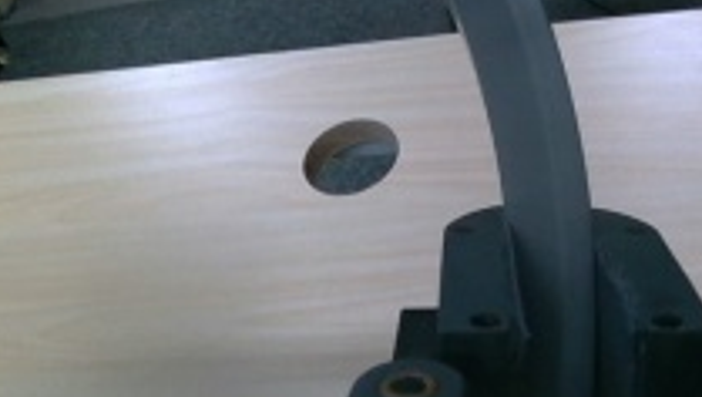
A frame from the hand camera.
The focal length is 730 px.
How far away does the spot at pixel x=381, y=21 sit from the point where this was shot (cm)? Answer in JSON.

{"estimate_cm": 149.1}

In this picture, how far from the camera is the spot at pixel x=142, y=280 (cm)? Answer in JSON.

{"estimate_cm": 36.8}

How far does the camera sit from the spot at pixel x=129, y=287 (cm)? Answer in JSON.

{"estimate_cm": 36.9}

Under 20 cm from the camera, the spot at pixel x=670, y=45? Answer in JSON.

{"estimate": false}

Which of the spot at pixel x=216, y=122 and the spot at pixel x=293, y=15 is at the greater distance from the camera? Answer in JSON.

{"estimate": "spot at pixel x=293, y=15"}

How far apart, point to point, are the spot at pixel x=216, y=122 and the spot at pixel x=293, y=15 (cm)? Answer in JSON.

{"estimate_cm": 121.9}

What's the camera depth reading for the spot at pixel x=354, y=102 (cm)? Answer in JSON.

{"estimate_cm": 40.0}

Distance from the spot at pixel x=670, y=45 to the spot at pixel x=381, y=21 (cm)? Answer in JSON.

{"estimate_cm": 117.2}

